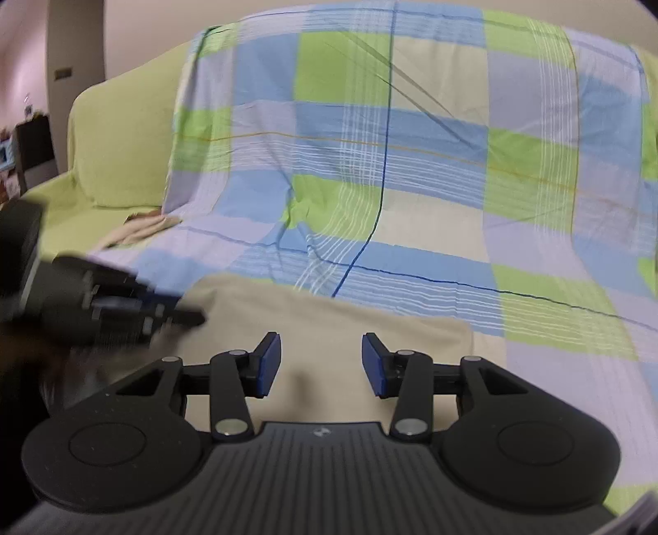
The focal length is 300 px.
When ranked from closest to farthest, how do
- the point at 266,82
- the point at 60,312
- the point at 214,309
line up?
the point at 60,312 → the point at 214,309 → the point at 266,82

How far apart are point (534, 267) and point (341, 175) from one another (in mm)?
345

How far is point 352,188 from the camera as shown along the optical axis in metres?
0.513

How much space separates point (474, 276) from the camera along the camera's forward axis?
322mm

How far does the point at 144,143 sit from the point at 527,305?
917 mm

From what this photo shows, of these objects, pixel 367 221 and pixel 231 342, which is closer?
pixel 231 342

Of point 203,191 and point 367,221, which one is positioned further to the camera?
point 203,191

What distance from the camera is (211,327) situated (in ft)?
0.821

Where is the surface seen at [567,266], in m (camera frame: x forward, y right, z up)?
(0.328, 0.350, -0.004)

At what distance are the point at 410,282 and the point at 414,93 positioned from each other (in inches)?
13.22

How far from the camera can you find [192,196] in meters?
0.616

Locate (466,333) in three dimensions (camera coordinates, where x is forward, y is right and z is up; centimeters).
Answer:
(22.1, 11.7, -5.5)

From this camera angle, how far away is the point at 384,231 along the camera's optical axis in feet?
1.440

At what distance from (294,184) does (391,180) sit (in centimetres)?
17.4

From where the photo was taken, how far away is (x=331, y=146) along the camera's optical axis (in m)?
0.513

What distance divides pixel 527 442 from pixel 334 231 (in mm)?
409

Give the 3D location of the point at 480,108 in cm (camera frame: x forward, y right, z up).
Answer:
(40.9, 26.5, 25.7)

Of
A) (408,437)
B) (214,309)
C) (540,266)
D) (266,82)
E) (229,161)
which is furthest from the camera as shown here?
(229,161)

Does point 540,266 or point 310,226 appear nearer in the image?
point 540,266

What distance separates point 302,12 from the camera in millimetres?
465

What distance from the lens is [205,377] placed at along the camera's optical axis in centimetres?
8.5

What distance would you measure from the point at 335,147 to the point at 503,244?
32.1cm

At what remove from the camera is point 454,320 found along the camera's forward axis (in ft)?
0.764
